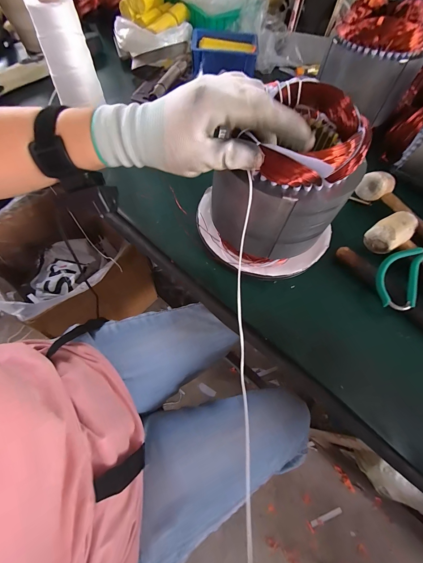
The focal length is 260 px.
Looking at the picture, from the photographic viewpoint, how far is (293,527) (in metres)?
0.85

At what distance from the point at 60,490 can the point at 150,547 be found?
21.8 cm

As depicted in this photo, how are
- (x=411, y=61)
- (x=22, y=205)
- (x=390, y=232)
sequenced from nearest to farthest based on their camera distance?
(x=390, y=232)
(x=411, y=61)
(x=22, y=205)

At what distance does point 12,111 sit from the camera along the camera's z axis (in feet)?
0.80

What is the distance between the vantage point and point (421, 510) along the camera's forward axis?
0.85 meters

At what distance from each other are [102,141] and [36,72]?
0.49 meters

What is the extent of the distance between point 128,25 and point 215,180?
497 millimetres

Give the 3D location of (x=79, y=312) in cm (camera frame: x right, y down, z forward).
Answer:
(-37.7, 8.7, 73.0)

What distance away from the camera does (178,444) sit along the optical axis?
43.3cm

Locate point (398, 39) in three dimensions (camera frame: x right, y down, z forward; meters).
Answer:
(0.279, -0.361, 0.388)

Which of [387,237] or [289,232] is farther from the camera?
[387,237]

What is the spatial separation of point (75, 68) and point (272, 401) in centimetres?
68.9

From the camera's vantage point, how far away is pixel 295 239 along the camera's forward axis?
11.72 inches

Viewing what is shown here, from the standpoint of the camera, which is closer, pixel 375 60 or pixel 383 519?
pixel 375 60

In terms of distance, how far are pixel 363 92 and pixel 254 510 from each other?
1.15 metres

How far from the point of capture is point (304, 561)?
0.84m

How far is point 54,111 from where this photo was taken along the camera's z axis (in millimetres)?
245

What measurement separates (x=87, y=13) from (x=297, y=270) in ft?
2.73

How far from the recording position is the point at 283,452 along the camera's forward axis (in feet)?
1.53

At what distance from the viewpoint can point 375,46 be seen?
402 millimetres

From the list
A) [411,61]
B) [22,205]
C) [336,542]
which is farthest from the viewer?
[336,542]

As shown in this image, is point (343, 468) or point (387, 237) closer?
point (387, 237)

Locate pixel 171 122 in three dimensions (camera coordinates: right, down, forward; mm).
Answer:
(-34, -132, 211)
